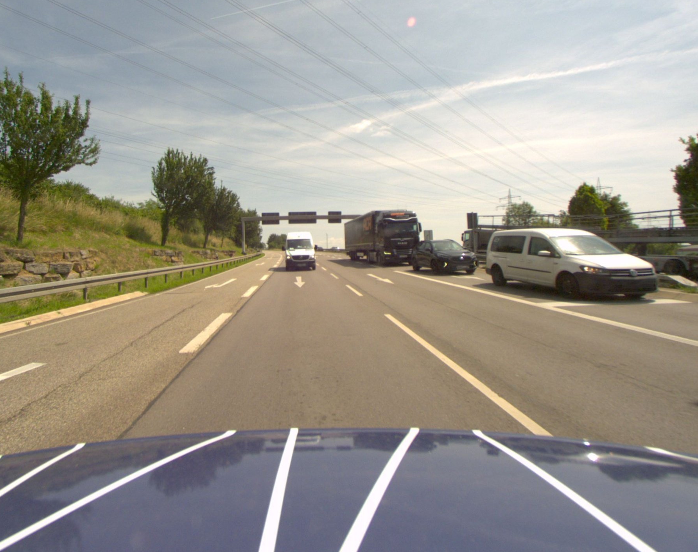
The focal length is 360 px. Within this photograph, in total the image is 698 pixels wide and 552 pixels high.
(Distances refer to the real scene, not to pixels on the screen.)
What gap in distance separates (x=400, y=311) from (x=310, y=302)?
2.76 meters

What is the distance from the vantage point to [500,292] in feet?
39.5

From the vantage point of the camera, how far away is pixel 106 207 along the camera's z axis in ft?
71.9

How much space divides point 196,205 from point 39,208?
1048 centimetres

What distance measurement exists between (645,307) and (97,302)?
14211 mm

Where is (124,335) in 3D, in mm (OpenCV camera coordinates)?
(-4538, 1203, 6653)

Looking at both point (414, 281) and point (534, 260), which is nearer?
point (534, 260)

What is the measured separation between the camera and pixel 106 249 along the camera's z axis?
15.6 m

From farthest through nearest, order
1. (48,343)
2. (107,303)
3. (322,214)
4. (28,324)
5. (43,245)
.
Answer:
1. (322,214)
2. (43,245)
3. (107,303)
4. (28,324)
5. (48,343)

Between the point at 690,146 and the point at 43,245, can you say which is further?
the point at 690,146

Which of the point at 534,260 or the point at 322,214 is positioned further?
the point at 322,214

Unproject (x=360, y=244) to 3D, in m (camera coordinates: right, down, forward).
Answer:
(0.72, -2.82, 31.65)

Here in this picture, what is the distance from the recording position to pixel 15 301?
278 inches

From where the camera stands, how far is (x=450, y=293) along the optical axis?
11809mm

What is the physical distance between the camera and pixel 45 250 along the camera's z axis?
36.2ft

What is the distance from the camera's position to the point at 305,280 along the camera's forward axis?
16.8 m

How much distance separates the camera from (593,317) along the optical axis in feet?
27.1

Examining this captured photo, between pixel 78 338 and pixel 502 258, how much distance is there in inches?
466

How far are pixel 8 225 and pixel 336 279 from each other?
13320 millimetres

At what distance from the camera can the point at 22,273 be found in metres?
9.79

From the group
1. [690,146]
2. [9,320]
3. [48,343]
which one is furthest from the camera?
[690,146]

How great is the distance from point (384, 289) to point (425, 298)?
2.39 meters

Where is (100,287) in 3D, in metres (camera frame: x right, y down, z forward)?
(-7.84, 0.40, 10.18)
